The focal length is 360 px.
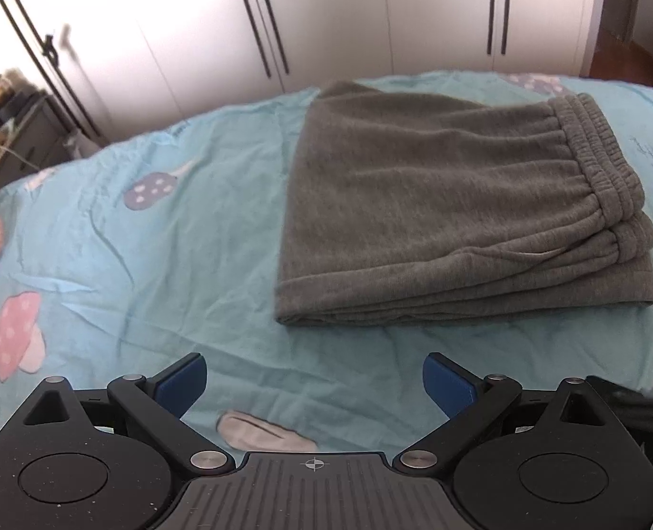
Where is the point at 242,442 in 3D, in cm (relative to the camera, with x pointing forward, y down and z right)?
(25.2, 14.0, -6.5)

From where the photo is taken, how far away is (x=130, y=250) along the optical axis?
37.8cm

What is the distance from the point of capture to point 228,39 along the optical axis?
0.985 meters

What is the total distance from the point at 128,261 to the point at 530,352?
1.377 ft

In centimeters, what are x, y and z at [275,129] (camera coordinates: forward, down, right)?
(44.2, -17.8, -6.6)

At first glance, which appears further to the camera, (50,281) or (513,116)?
(50,281)

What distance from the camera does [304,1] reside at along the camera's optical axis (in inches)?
35.09

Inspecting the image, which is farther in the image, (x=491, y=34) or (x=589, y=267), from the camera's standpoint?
(x=491, y=34)

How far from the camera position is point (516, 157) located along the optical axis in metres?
0.271

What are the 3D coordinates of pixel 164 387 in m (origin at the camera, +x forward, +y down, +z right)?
(0.102, 0.039, -0.052)

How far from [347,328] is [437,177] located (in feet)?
0.472

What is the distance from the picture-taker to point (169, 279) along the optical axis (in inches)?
13.64

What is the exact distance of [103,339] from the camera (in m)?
0.327

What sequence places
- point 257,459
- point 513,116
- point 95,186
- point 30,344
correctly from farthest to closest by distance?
point 95,186 > point 30,344 > point 513,116 > point 257,459

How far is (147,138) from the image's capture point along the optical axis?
51.0 centimetres

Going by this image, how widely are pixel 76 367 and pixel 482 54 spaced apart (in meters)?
1.402

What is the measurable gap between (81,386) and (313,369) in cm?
25.8

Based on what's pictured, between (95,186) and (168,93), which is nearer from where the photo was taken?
(95,186)

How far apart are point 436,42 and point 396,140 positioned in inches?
39.62

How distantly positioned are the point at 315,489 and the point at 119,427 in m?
0.064

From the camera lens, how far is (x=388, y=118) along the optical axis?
331mm

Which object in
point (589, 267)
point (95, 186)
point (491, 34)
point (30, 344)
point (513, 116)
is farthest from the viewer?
point (491, 34)

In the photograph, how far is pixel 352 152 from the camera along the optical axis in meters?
0.309
